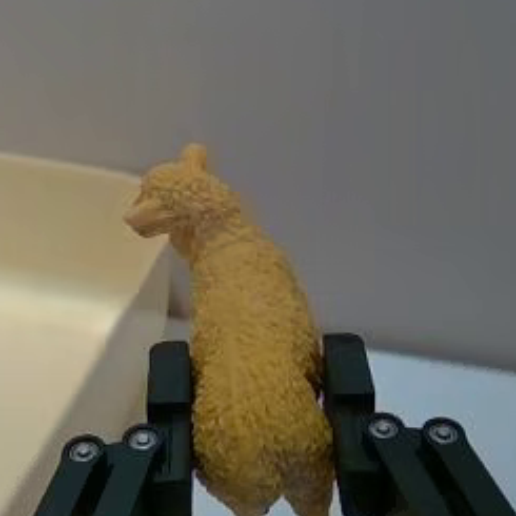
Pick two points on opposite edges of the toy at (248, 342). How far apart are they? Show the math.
True size ≈ 2.6 cm
Edge pixels: (192, 358), (315, 324)
Size in pixels = √((315 − 192)² + (358 − 324)²) = 128 px
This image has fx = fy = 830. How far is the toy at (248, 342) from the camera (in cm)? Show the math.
Distance from the camera = focal length × true size ÷ size in pixels = 830 × 2.6 ÷ 128 = 16.9 cm
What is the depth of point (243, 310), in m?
0.169
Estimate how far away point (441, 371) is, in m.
0.423
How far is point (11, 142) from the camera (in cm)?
44.0
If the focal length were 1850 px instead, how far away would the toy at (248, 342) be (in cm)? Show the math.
Distance from the camera = focal length × true size ÷ size in pixels = 1850 × 2.6 ÷ 128 = 37.6 cm
